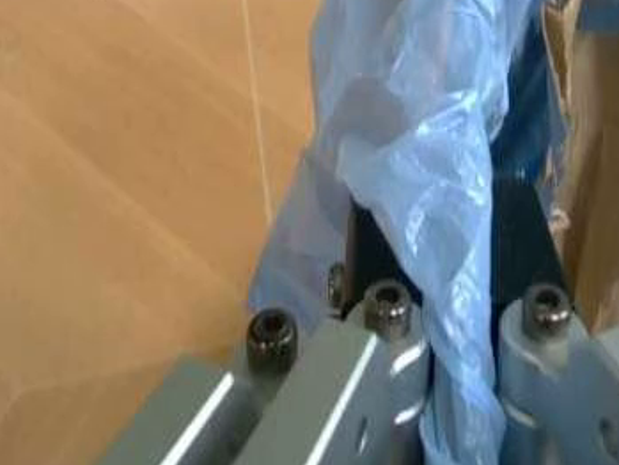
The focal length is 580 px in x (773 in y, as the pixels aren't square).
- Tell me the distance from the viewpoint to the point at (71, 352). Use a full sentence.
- Relative to the camera, the point at (71, 352) sits at a depth of 0.507 m.
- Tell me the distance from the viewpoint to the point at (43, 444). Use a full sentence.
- Relative to the camera, the point at (43, 444) sits at a depth of 0.478 m.
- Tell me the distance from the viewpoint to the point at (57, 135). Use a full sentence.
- Relative to the camera, the point at (57, 135) sits at a depth of 0.592 m.
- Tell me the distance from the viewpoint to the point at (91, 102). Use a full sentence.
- Relative to the camera, the point at (91, 102) sits at a depth of 0.609 m.
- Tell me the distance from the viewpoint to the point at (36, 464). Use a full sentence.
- Relative to the camera, the point at (36, 464) sits at a depth of 0.473 m.
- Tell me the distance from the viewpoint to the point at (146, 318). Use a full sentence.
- Relative to the camera, the point at (146, 318) sits at a depth of 0.519 m.
